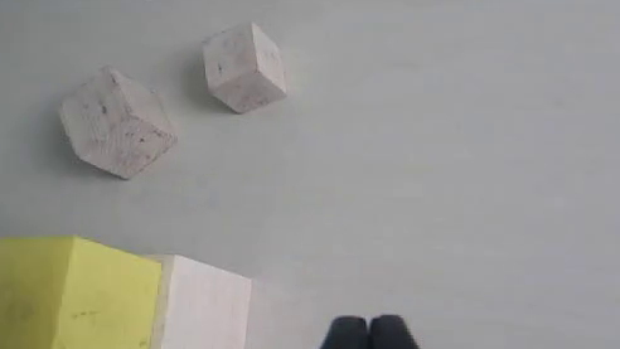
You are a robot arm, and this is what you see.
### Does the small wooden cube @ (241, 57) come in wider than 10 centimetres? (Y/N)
N

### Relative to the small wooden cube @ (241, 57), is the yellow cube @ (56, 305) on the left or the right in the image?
left

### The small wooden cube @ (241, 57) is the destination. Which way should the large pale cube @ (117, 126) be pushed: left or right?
right

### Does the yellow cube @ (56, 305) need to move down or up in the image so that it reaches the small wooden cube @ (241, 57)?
up

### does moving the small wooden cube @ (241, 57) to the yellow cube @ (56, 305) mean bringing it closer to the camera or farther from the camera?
closer

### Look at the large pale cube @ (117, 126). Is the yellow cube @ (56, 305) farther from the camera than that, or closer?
closer

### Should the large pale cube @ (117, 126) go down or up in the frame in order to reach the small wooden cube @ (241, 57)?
up

